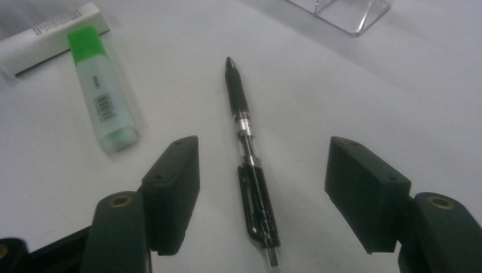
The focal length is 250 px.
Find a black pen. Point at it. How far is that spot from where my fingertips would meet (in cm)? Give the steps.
Where the fingertips would meet: pixel (260, 151), depth ≈ 11.2 cm
Black pen: pixel (250, 158), depth ≈ 15.1 cm
Forward = object depth - fingertip depth = 15.1 - 11.2 = 3.9 cm
Right of the fingertips ≈ -0.3 cm
Down from the fingertips ≈ 0.7 cm
Straight-line distance = √(forward² + right² + down²) = √(3.9² + (-0.3)² + 0.7²) = 4.0 cm
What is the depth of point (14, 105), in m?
0.192
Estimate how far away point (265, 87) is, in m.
0.187
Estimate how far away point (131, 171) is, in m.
0.161
